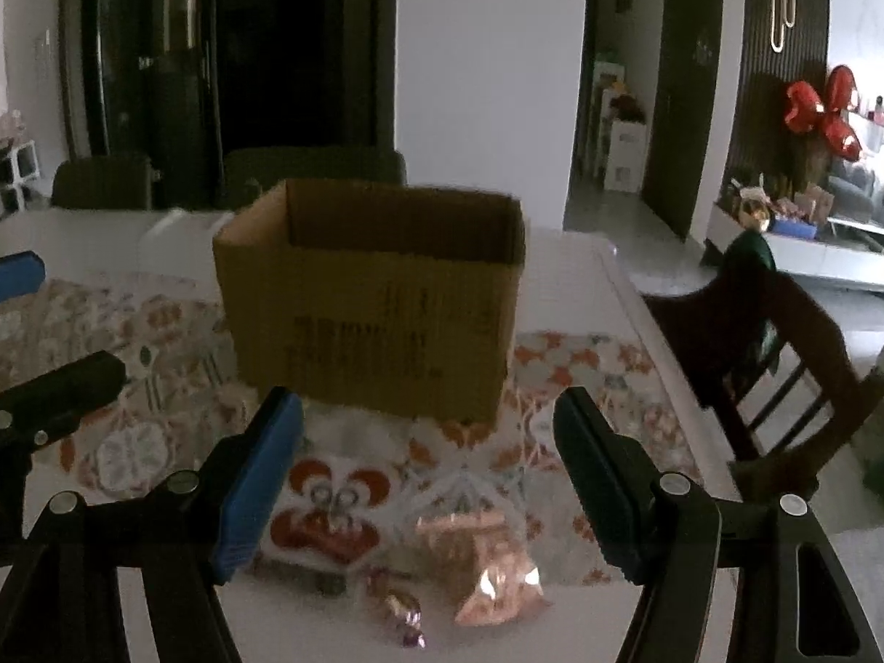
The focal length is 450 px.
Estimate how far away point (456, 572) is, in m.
0.215
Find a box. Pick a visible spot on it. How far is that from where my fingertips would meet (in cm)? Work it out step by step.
Where the fingertips would meet: at (432, 394), depth: about 12.9 cm
Box: at (375, 296), depth: about 30.5 cm
Forward = object depth - fingertip depth = 30.5 - 12.9 = 17.6 cm
Right of the fingertips: about -3.8 cm
Down from the fingertips: about -1.9 cm
Distance = sqrt(forward^2 + right^2 + down^2) = sqrt(17.6^2 + (-3.8)^2 + (-1.9)^2) = 18.1 cm
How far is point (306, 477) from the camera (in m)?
0.299
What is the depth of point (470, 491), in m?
0.296
